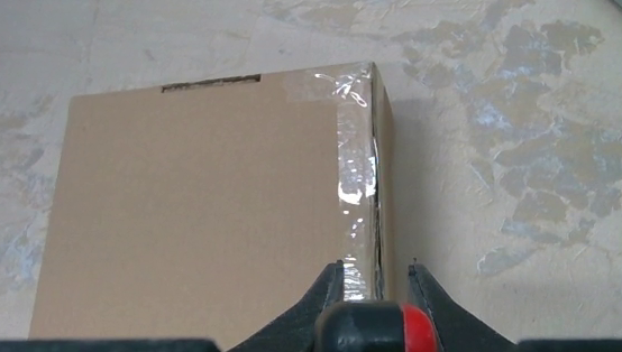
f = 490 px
- camera range to the surface at (x=615, y=100): 27 cm
- the surface at (x=447, y=154) camera depth: 29 cm
- the surface at (x=402, y=317) vs the surface at (x=536, y=311) closest: the surface at (x=402, y=317)
- measured depth of the surface at (x=159, y=29): 39 cm
- straight-line distance the surface at (x=159, y=29) to the surface at (x=531, y=240): 31 cm
